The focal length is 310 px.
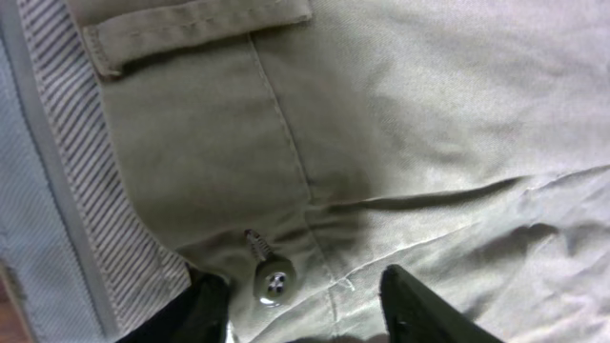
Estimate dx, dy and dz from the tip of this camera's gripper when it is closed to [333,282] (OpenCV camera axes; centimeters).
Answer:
(1.0, 0.7, 1.8)

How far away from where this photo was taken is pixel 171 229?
0.292ft

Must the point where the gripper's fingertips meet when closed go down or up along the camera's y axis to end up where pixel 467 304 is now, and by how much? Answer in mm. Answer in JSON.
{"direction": "down", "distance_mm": 25}

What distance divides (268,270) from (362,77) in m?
0.071

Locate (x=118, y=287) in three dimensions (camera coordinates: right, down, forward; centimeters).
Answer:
(-5.5, 3.4, 9.0)

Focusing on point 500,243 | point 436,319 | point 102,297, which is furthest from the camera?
point 500,243

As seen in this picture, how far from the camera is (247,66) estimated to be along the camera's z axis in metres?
0.093

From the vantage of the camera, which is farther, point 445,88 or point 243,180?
point 445,88

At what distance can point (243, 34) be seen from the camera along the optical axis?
9.1 cm

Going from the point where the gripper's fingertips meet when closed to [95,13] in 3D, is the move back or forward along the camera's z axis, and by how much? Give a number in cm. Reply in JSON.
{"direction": "back", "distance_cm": 1.9}

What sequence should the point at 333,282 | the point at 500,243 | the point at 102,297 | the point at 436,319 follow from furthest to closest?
the point at 500,243, the point at 333,282, the point at 102,297, the point at 436,319

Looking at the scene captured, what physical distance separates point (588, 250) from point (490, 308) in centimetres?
6.4

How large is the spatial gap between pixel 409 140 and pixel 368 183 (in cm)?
2.3

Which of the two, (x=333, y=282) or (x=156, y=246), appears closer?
(x=156, y=246)

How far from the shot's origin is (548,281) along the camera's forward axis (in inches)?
5.90

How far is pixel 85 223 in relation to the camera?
0.277 feet

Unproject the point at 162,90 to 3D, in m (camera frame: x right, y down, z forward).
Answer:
(-0.040, -0.023, 0.086)

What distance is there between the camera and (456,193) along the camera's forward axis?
0.411 feet

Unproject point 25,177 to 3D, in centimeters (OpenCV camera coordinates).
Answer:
(-7.2, 0.1, 7.8)

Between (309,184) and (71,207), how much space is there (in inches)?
2.66

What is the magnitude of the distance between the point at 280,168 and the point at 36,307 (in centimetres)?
7.7

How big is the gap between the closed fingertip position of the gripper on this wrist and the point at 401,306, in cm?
3.0

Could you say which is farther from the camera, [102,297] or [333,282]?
[333,282]

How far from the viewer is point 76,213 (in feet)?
0.274

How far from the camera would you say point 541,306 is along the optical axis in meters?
0.152

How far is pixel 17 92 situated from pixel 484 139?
152mm

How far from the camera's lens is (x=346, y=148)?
0.352 ft
